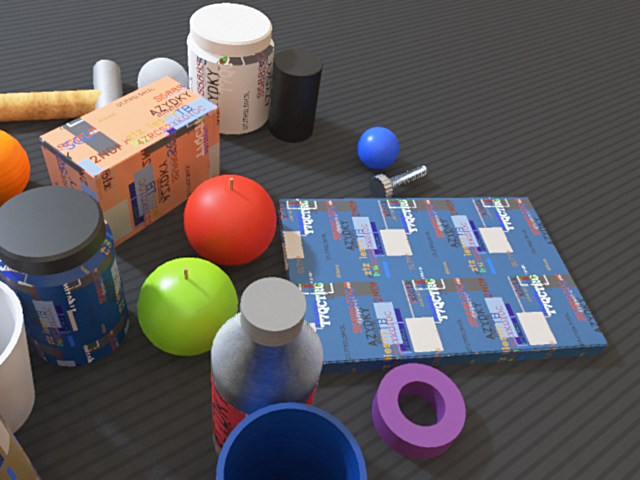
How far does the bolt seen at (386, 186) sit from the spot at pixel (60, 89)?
Approx. 13.6 inches

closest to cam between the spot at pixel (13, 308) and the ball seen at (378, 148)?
The spot at pixel (13, 308)

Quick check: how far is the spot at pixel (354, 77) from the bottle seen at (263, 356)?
Approx. 18.6 inches

